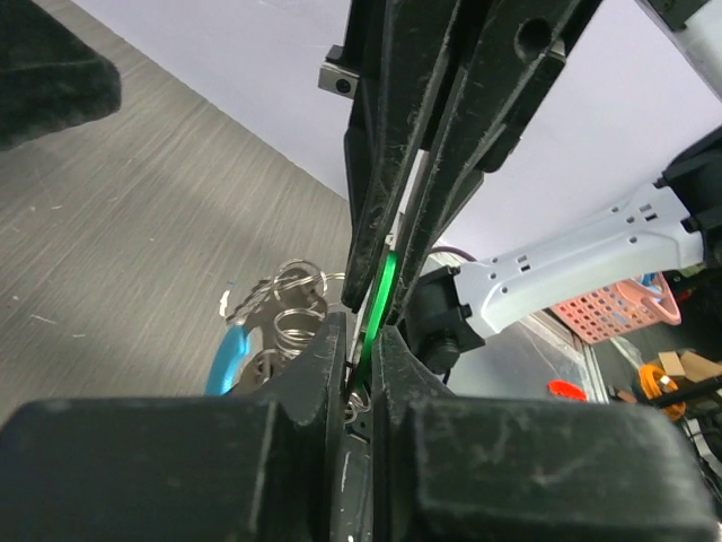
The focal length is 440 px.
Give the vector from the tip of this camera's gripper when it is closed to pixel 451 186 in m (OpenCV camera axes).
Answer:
(0.026, -0.039, -0.035)

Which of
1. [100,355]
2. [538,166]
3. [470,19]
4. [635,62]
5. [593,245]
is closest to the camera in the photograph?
[470,19]

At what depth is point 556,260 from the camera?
1.258 feet

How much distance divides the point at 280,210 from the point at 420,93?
1.560 feet

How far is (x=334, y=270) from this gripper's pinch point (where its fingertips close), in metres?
0.426

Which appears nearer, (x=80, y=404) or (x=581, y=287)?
(x=80, y=404)

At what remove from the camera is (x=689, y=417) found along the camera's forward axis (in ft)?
10.289

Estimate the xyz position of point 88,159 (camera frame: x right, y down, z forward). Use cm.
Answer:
(-27.0, -11.2, 43.3)

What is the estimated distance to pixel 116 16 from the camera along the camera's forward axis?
0.574 metres

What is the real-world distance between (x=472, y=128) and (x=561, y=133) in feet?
1.961

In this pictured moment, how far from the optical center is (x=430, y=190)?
0.115m

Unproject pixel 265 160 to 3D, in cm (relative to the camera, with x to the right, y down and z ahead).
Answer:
(-13.2, -15.4, 60.8)

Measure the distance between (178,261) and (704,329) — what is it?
6011mm

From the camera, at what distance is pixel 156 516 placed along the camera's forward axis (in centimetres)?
2.9

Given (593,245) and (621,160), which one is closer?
(593,245)

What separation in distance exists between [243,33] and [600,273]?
20.92 inches

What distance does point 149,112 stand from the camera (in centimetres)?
52.0

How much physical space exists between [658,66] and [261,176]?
525mm

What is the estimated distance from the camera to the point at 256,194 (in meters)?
0.559

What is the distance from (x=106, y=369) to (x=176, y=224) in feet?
0.562

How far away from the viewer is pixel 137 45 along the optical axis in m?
0.577

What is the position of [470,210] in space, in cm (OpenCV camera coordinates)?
(18.2, -10.3, 73.4)

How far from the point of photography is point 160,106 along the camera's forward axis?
0.538 m

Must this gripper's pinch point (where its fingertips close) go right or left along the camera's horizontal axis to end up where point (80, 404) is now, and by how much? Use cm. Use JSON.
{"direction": "left", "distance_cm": 2.0}

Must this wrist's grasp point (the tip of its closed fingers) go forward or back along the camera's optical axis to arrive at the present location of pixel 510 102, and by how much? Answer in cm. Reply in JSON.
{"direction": "back", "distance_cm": 3.7}

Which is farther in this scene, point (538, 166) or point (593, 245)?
point (538, 166)

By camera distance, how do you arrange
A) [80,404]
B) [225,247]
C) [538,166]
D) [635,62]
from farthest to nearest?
[538,166] > [635,62] > [225,247] > [80,404]
